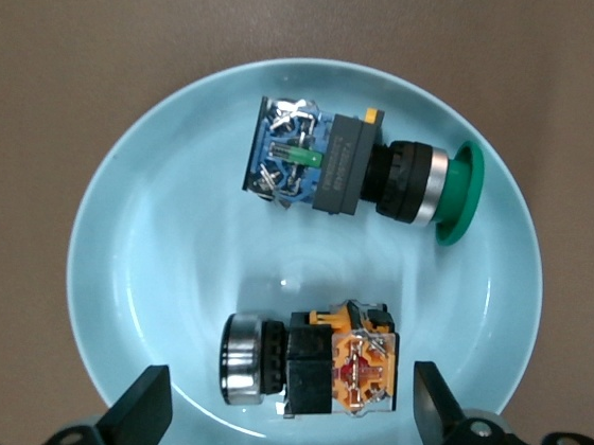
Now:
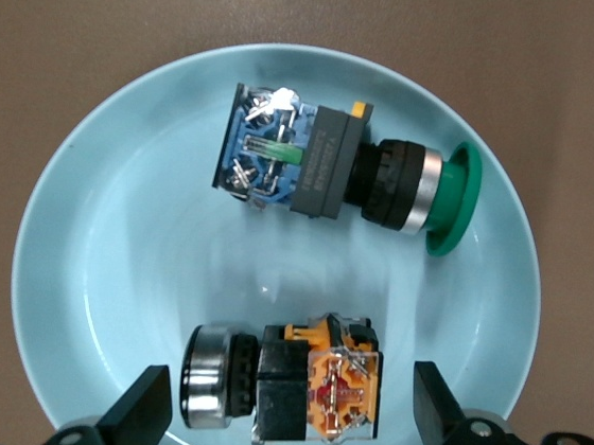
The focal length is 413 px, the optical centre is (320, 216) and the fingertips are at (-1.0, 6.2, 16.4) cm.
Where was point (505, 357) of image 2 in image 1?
[511, 337]
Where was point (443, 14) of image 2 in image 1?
[446, 22]
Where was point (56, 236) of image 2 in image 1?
[103, 238]
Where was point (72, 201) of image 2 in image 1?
[115, 206]
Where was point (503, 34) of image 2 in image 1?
[502, 38]
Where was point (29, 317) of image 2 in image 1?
[82, 310]
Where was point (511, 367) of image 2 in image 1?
[517, 346]
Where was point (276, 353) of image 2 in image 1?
[303, 336]
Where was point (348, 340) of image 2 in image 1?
[367, 323]
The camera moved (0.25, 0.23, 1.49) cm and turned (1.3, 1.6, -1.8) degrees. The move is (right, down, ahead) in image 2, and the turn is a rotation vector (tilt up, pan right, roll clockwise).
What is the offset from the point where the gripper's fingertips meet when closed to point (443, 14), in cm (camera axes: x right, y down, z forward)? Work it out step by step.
Same point in image 1: (446, 22)
Lens distortion: small
Without the rotation = (446, 22) rotated by (-1.3, -1.6, 1.8) degrees = (438, 39)
Disparity in y = 39 - 14 = 25 px
Pixels from centre = 39 - 216 = -177 px
Depth = (focal length × move down - pixels from centre × move ahead) / disparity = (413 × 0.23 - (-177) × 1.49) / 25 = (94.99 - (-263.73)) / 25 = 358.72 / 25 = 14.3 cm
Right of the camera = (x - centre x) × depth / focal length = (443 - 320) × 14.3 / 413 = 4.3 cm
Down from the camera = (y - centre y) × depth / focal length = (14 - 216) × 14.3 / 413 = -7.0 cm
From the fingertips = (right, down, depth) - fingertips = (4.3, -7.0, 14.3) - (-1.0, 6.2, 16.4) = (5.3, -13.2, -2.1) cm
Is that point where the fingertips would close? no
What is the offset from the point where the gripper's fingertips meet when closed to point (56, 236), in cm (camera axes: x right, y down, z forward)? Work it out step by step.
Same point in image 1: (103, 238)
Lens distortion: small
Without the rotation = (103, 238) rotated by (-1.3, -1.6, 1.8) degrees = (87, 241)
Disparity in x = 87 - 56 = 31 px
Pixels from centre = 87 - 320 = -233 px
Depth = (focal length × move right - pixels from centre × move ahead) / disparity = (413 × 0.25 - (-233) × 1.49) / 31 = (103.25 - (-347.17)) / 31 = 450.42 / 31 = 14.5 cm
Right of the camera = (x - centre x) × depth / focal length = (56 - 320) × 14.5 / 413 = -9.3 cm
Down from the camera = (y - centre y) × depth / focal length = (236 - 216) × 14.5 / 413 = 0.7 cm
From the fingertips = (right, down, depth) - fingertips = (-9.3, 0.7, 14.5) - (-1.0, 6.2, 16.4) = (-8.3, -5.5, -1.9) cm
Is that point where the fingertips would close? no
